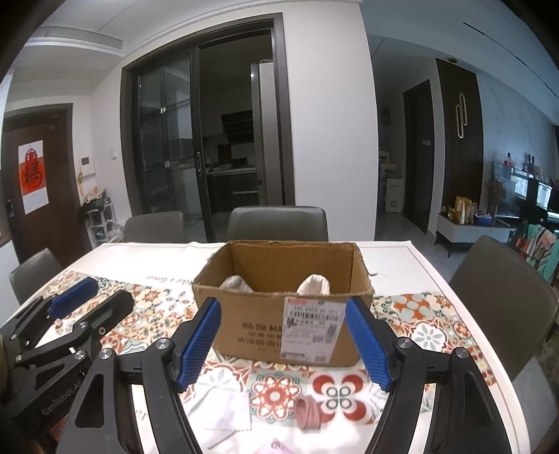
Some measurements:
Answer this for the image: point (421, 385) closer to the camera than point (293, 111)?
yes

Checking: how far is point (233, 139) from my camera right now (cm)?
approximately 357 centimetres

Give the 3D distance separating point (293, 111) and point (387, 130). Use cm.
approximately 275 centimetres

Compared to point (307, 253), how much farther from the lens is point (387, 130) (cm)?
approximately 282 centimetres

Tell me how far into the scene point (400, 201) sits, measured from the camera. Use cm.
approximately 318 centimetres

